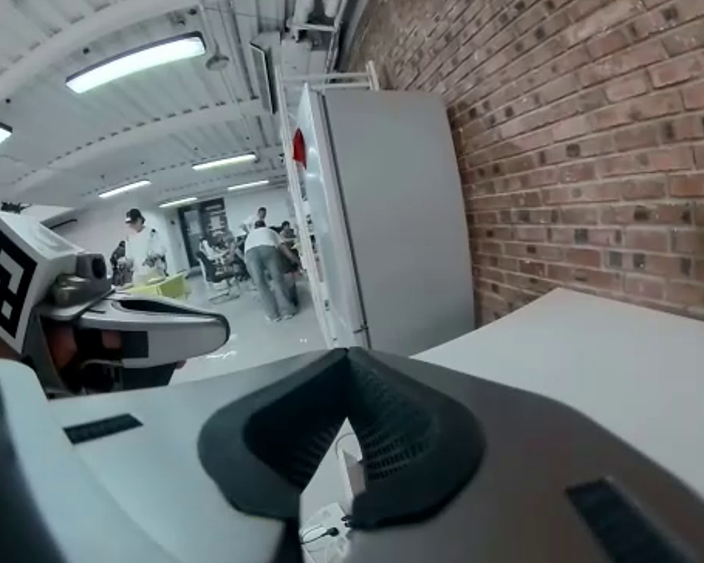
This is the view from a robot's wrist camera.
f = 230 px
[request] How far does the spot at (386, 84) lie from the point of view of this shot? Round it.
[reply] Approximately 117 cm.
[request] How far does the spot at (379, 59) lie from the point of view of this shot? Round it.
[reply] Approximately 113 cm.
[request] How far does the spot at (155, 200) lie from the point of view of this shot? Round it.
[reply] Approximately 348 cm.
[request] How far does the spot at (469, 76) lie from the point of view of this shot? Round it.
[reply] Approximately 63 cm.
